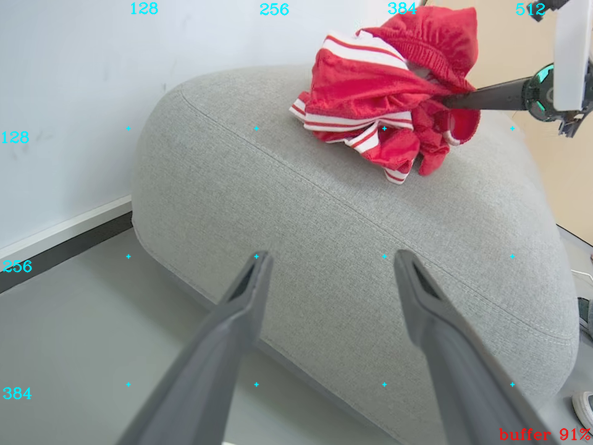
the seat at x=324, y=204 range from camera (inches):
12
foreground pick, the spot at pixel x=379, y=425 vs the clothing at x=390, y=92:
clothing at x=390, y=92
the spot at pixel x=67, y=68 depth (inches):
15
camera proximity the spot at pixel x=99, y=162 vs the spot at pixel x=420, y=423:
spot at pixel x=420, y=423
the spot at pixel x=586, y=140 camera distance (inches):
48
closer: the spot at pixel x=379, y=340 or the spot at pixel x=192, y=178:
spot at pixel x=379, y=340
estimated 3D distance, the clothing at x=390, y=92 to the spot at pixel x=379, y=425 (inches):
15
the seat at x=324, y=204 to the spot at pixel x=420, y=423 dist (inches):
11
